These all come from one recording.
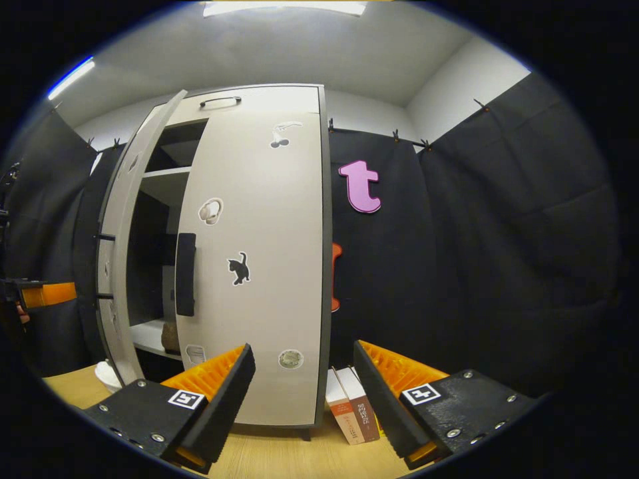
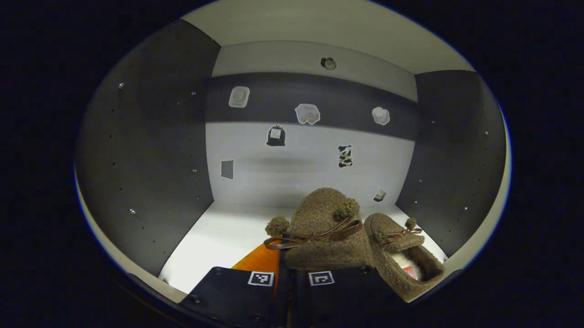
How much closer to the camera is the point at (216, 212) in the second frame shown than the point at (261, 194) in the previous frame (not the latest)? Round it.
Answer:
3 in
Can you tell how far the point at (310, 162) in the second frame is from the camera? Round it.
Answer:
12 in
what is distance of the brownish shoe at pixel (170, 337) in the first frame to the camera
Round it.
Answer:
11 in
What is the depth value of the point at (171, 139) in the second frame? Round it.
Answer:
6 in
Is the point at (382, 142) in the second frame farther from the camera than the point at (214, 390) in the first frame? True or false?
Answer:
True
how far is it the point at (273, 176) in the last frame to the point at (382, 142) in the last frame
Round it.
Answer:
11 in
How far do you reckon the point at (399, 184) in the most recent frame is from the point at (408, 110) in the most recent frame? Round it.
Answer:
9 in
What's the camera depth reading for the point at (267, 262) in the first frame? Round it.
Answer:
13 in
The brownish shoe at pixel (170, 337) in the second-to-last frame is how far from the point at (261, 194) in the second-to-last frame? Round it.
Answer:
14 in
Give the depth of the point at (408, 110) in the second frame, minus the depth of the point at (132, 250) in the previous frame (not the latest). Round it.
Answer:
-7 in
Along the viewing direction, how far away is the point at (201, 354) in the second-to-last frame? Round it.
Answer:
11 in
